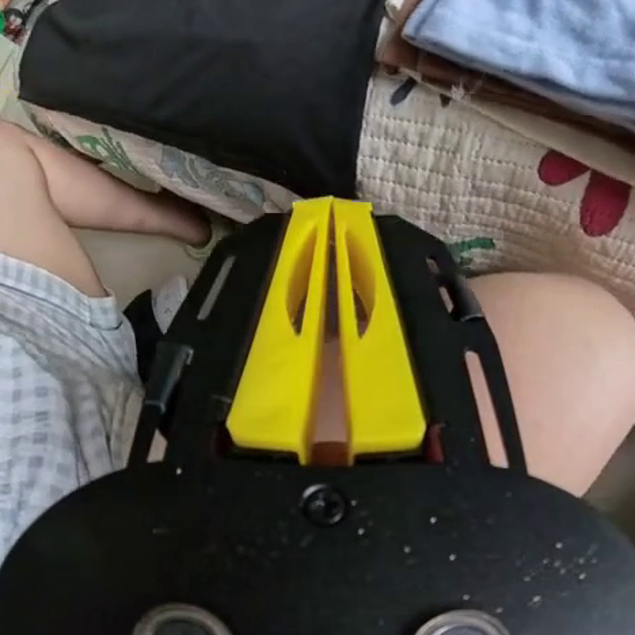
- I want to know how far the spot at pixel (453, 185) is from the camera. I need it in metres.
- 0.264 m.
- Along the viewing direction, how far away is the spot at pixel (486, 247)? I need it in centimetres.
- 29.9 cm.
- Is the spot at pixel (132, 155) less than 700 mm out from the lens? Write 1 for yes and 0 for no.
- 1
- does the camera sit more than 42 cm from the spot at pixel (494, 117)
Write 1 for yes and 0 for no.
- 0
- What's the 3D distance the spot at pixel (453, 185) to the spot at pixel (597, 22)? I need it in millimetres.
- 152 mm.
